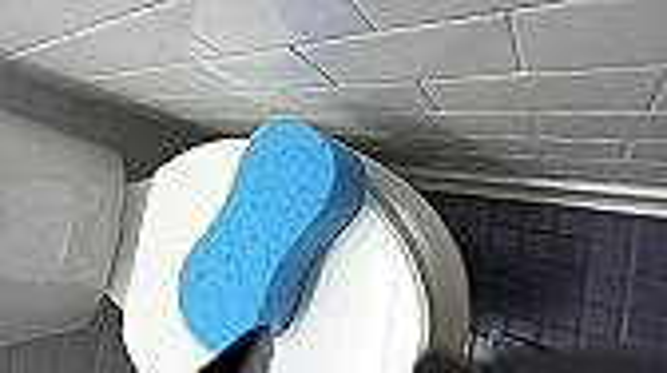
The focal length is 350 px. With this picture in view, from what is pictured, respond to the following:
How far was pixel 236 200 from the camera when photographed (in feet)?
1.108

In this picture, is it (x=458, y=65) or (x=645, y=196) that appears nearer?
(x=458, y=65)

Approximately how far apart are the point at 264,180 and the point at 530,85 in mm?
231

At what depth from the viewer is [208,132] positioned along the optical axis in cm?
76.4

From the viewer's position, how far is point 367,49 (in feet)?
0.850

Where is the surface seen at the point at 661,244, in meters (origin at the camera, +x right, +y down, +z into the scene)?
(0.523, 0.084, 0.533)

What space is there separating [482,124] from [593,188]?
0.929 ft

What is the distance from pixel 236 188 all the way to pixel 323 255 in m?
0.109

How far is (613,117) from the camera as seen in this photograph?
0.935 ft

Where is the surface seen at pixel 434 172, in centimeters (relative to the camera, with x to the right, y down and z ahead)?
(21.6, -3.4, 67.5)

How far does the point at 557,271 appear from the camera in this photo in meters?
0.600

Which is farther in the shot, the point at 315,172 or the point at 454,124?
the point at 454,124

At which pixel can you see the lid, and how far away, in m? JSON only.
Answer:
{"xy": [379, 287], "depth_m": 0.307}

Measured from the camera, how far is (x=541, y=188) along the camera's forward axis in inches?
22.65

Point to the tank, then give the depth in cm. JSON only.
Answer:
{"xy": [53, 248], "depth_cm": 55.9}

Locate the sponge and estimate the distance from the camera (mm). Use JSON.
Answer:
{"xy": [271, 228], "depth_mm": 306}

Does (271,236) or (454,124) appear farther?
(454,124)

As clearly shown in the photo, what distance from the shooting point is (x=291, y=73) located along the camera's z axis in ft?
1.099

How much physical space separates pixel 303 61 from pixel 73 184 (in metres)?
0.501

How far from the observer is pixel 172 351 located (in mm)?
446
